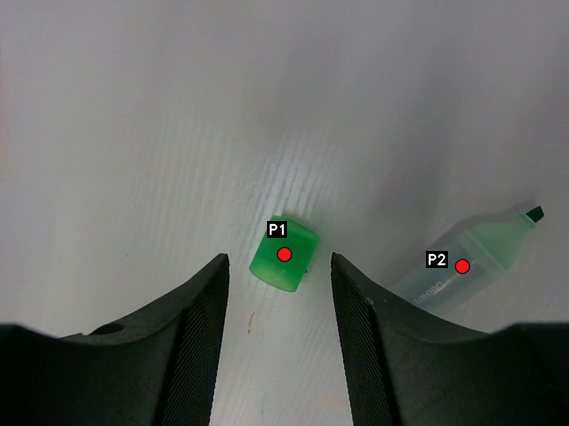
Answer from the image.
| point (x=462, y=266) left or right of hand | Right. |
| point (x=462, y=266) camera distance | 0.147m. |
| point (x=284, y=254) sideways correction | Right: 0.003m. |
